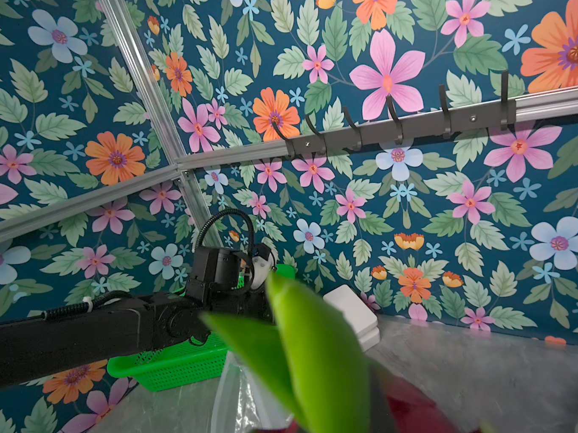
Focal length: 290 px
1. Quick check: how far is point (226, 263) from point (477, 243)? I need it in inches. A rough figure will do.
17
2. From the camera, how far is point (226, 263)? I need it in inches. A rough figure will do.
18
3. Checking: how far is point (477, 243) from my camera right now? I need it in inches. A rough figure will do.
18
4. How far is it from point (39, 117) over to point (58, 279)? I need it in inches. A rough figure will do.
12
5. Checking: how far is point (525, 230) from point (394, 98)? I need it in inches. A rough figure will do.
12
